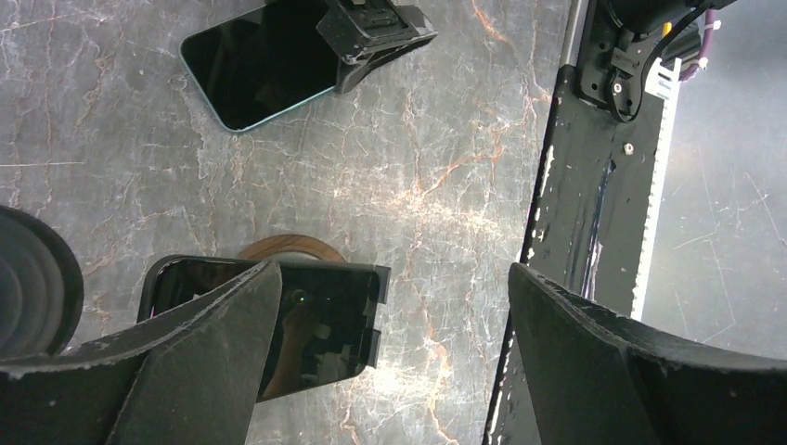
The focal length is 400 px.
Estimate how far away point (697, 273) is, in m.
0.38
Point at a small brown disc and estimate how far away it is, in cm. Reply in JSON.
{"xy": [289, 248], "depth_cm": 26.8}
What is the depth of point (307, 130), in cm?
28.5
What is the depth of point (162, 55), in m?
0.26
